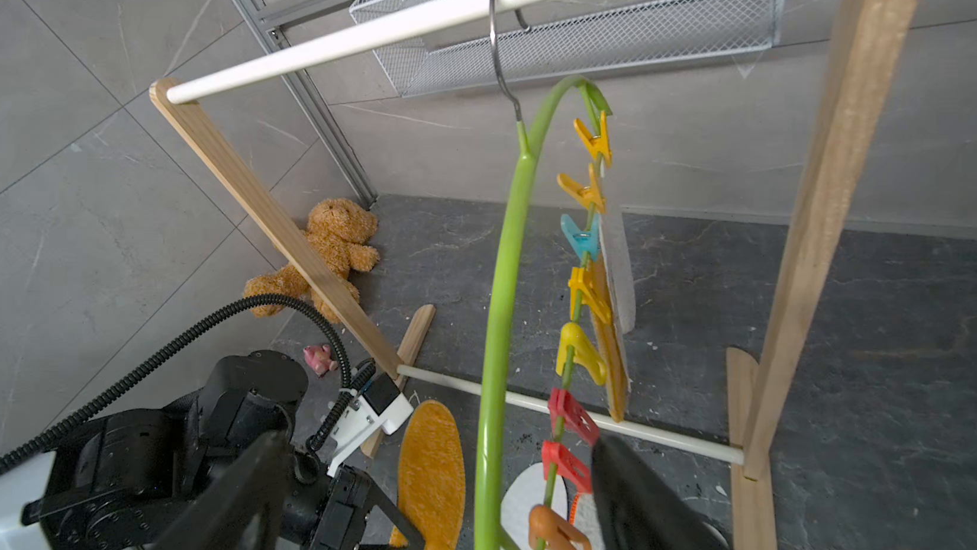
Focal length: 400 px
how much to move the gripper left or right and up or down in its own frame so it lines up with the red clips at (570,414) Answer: right 2.9 in; down 4.5 in
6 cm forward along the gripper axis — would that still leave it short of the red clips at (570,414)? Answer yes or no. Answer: yes
